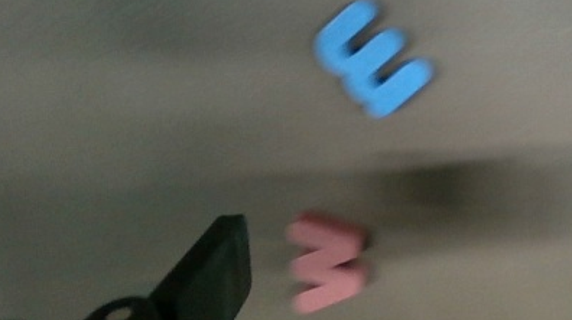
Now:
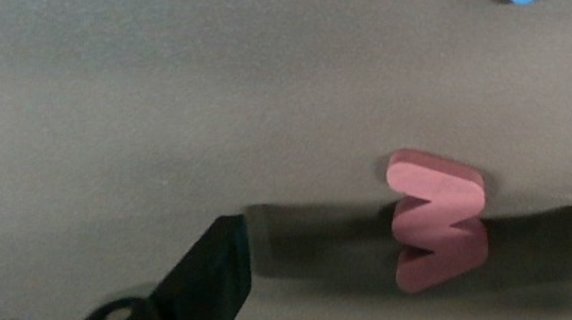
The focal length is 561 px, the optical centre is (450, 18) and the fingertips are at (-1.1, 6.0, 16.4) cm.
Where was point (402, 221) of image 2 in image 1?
[298, 263]
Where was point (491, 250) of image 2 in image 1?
[368, 283]
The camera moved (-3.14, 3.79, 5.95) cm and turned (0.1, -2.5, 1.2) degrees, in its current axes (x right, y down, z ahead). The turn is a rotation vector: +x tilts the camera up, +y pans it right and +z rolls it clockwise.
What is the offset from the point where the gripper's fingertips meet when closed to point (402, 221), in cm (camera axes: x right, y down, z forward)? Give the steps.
Match in image 1: (298, 263)
Lens distortion: small
With the camera's turn undone = (298, 263) rotated by (-0.1, 2.5, -1.2) degrees = (329, 264)
Shift in x = 329 − 402 = -73 px
Pixels from centre = 329 − 450 = -121 px
Depth = (focal length × move right − pixels from centre × move ahead) ÷ shift = (561 × (-3.14) − (-121) × 5.95) ÷ (-73) = (-1761.54 − (-719.95)) ÷ (-73) = -1041.59 ÷ (-73) = 14.3 cm
Right of the camera = (x − centre x) × depth ÷ focal length = (402 − 450) × 14.3 ÷ 561 = -1.2 cm
Down from the camera = (y − centre y) × depth ÷ focal length = (221 − 18) × 14.3 ÷ 561 = 5.2 cm
Offset = (right, down, depth) − fingertips = (-1.2, 5.2, 14.3) − (-1.1, 6.0, 16.4) = (-0.1, -0.8, -2.1) cm
If I closed now, would that point be between the fingertips? maybe
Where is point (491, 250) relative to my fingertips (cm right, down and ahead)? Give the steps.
Match in image 1: (368, 283)
Lens distortion: small
With the camera's turn undone = (368, 283) rotated by (-0.1, 2.5, -1.2) degrees = (398, 284)
Shift in x = 398 − 491 = -93 px
Pixels from centre = 398 − 450 = -52 px
Depth = (focal length × move right − pixels from centre × move ahead) ÷ shift = (561 × (-3.14) − (-52) × 5.95) ÷ (-93) = (-1761.54 − (-309.4)) ÷ (-93) = -1452.14 ÷ (-93) = 15.6 cm
Right of the camera = (x − centre x) × depth ÷ focal length = (491 − 450) × 15.6 ÷ 561 = 1.1 cm
Down from the camera = (y − centre y) × depth ÷ focal length = (250 − 18) × 15.6 ÷ 561 = 6.5 cm
Offset = (right, down, depth) − fingertips = (1.1, 6.5, 15.6) − (-1.1, 6.0, 16.4) = (2.2, 0.5, -0.8) cm
If I closed now, would that point be between the fingertips? maybe
